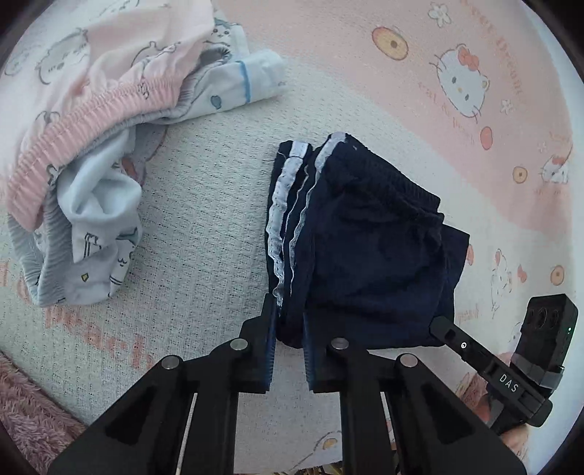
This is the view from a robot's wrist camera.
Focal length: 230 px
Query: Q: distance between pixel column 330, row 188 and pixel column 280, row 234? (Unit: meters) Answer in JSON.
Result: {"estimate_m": 0.043}
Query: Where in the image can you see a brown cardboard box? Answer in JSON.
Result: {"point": null}
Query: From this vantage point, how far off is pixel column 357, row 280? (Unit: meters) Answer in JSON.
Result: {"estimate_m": 0.142}
